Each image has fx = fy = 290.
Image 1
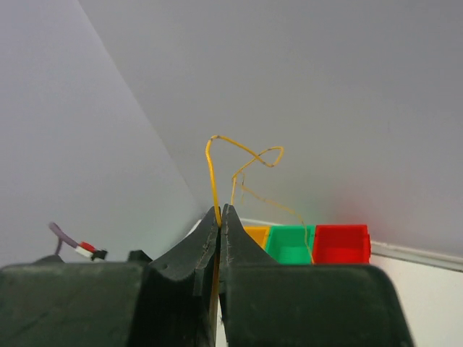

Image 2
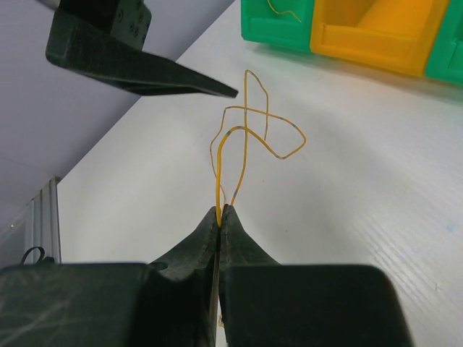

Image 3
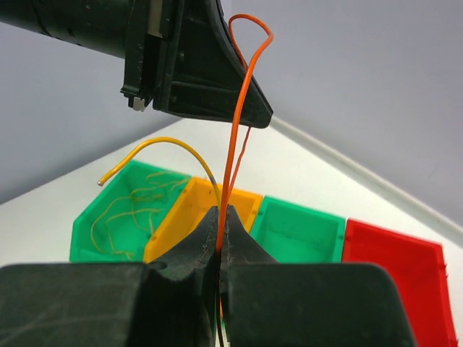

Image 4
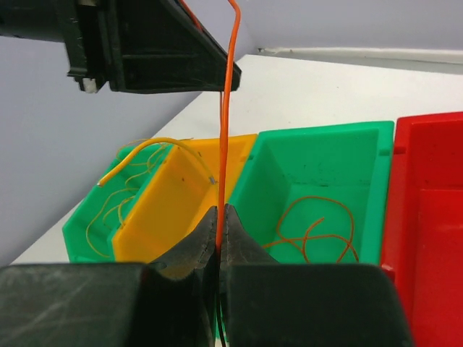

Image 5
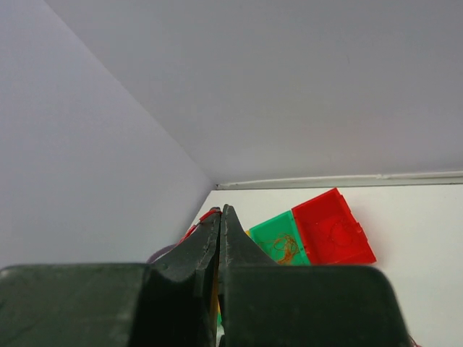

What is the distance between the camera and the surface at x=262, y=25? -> 557 millimetres
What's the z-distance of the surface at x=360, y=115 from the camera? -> 623 millimetres
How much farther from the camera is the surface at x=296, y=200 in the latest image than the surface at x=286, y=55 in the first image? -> 290 millimetres
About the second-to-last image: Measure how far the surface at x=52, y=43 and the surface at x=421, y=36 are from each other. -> 555 millimetres
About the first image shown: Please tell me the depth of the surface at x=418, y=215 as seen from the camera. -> 605 millimetres
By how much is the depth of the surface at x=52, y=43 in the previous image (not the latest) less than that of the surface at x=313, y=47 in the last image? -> 75 millimetres
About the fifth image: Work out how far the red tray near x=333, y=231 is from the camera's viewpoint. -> 680 millimetres
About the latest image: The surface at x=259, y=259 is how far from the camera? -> 80 millimetres
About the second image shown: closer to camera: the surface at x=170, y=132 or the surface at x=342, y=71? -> the surface at x=342, y=71
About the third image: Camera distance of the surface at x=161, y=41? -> 172 millimetres
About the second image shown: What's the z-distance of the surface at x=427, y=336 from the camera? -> 185 millimetres
